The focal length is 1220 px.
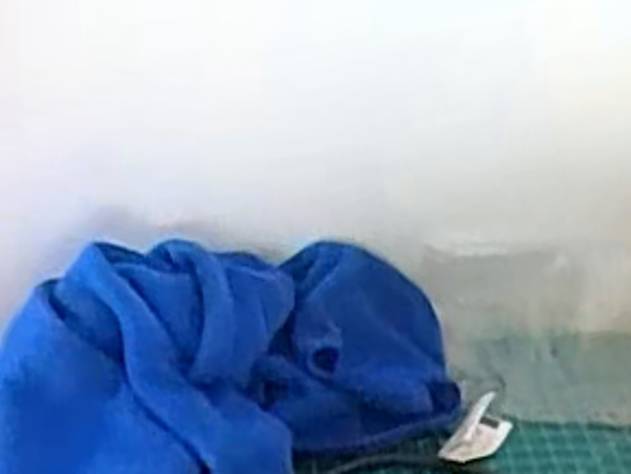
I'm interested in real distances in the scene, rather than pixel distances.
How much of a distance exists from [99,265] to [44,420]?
2.59 inches

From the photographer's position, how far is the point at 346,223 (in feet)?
2.011

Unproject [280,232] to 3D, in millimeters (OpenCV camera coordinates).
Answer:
(-17, -2, 618)

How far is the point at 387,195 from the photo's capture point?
60.6cm

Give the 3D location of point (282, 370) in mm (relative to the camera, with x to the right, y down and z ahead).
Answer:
(-14, 58, 535)

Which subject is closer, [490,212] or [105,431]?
[105,431]

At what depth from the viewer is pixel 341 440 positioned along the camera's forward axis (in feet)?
1.785

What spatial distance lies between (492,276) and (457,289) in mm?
18

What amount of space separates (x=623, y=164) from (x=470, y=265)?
0.090 m

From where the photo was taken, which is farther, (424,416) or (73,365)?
(424,416)

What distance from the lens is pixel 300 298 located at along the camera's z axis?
0.552 metres

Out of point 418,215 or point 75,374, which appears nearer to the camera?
point 75,374

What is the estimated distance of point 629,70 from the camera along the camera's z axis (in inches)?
21.89

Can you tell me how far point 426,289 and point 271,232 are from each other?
3.32 inches

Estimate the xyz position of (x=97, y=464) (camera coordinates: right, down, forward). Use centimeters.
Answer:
(-8.5, 8.9, 48.8)

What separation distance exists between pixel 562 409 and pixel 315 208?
0.516 ft

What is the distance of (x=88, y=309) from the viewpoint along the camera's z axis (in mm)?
509

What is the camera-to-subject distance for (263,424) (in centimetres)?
52.7

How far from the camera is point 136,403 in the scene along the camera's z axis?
499 millimetres

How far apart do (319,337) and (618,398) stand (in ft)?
0.501

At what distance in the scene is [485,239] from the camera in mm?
618
